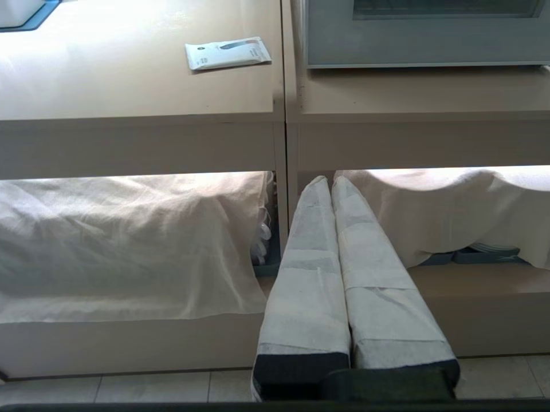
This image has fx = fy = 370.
distance camera to the point at <116, 114> (centimetres)	48
the point at <47, 172> distance from lens (centimetres)	55
estimated 3D distance, the point at <201, 235> to the point at <315, 34> (centimetres)	46
